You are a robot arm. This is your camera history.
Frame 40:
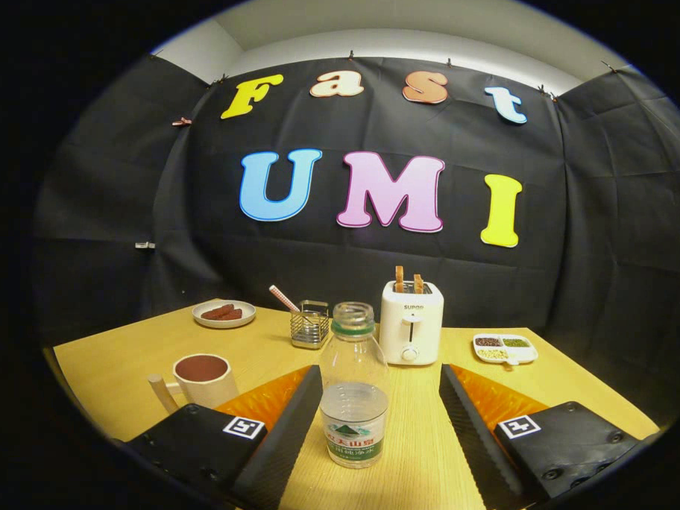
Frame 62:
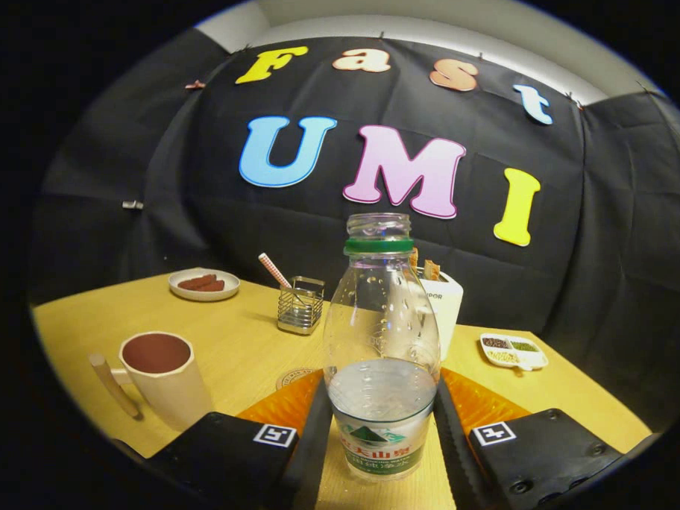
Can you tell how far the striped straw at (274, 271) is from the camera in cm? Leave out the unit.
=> 42.7
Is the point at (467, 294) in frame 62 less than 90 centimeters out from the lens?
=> yes
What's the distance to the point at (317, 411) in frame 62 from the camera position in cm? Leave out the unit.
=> 9.0
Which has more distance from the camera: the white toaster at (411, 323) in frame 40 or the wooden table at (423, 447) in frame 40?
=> white toaster
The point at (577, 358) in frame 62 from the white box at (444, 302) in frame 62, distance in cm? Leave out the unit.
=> 84.2
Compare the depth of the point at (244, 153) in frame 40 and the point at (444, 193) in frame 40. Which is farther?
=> point at (244, 153) in frame 40
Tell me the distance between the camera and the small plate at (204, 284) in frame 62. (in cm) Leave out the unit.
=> 60.6
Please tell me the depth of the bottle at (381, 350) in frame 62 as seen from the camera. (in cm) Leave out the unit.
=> 9.4
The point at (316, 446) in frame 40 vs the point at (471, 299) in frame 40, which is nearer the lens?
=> point at (316, 446) in frame 40
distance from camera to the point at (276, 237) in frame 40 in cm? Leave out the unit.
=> 86.0
